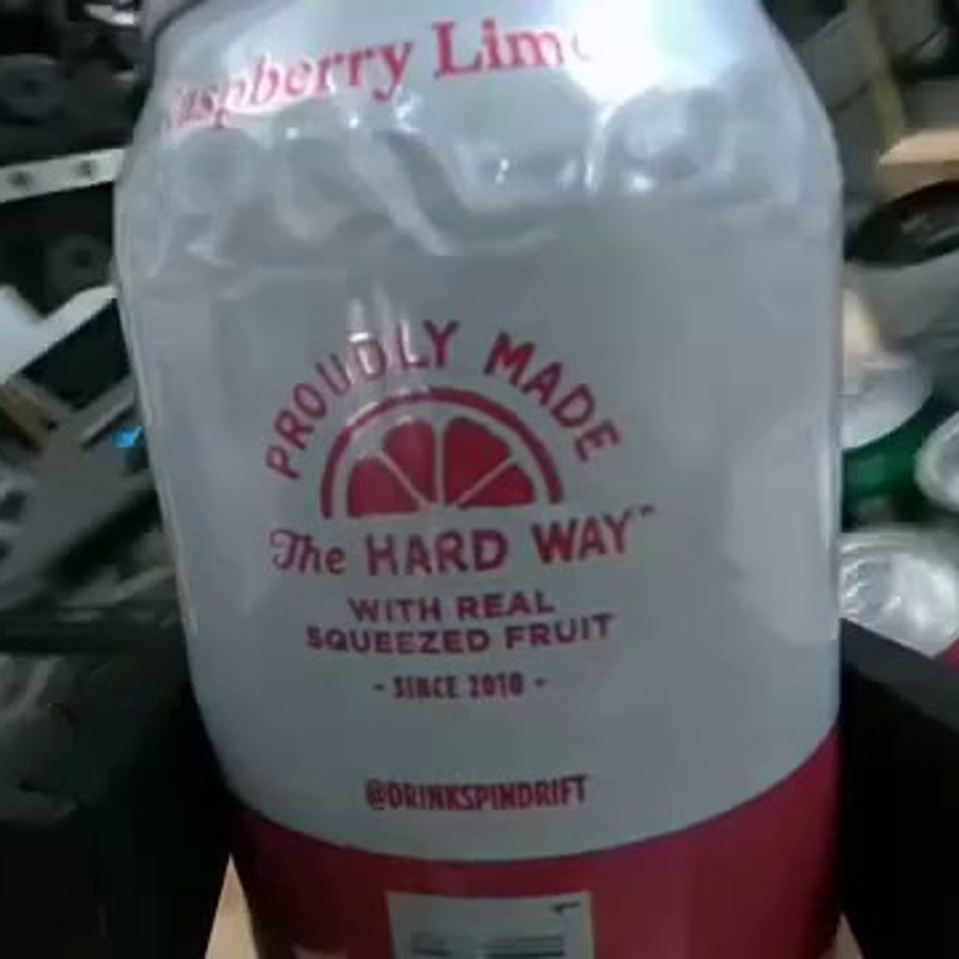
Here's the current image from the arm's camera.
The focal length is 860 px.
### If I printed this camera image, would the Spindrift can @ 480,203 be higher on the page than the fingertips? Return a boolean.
True

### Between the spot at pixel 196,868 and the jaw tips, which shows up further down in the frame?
The spot at pixel 196,868

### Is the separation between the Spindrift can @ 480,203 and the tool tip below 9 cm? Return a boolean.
True

